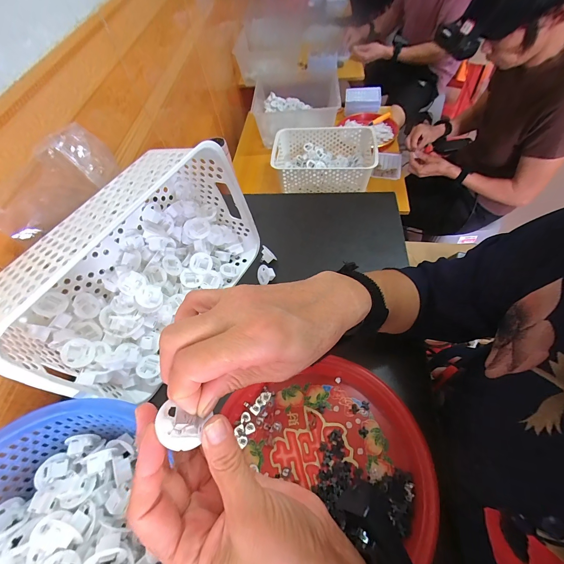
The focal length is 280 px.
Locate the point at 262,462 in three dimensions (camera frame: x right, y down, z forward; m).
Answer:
(-0.022, 0.209, 0.321)

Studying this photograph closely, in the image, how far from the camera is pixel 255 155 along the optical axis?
3.513 feet

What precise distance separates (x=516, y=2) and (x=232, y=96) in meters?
1.09

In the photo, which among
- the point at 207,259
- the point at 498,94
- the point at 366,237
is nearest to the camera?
the point at 207,259

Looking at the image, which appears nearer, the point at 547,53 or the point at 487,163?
the point at 547,53

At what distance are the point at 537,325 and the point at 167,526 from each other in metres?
0.28

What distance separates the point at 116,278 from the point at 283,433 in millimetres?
293

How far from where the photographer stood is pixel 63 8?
40.5 cm

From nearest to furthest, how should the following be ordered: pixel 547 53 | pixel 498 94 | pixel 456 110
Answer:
pixel 547 53
pixel 498 94
pixel 456 110

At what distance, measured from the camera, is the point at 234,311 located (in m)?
0.16

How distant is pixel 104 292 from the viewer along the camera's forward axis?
384 millimetres

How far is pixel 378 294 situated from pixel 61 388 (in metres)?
0.31

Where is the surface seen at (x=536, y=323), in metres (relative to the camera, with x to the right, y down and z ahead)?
(0.190, 0.031, 0.206)

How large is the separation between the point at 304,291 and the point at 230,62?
56.90 inches

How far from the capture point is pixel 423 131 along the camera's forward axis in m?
0.89

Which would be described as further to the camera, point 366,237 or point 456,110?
point 456,110

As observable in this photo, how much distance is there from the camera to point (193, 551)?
14.9 centimetres

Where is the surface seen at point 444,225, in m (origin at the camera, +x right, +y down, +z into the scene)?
(0.587, -0.205, 1.003)

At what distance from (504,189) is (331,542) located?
96.4 cm

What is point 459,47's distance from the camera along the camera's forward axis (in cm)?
61.1

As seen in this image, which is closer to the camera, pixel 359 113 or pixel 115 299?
pixel 115 299

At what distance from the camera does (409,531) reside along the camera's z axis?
0.912ft

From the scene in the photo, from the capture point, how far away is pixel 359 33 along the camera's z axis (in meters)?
1.54
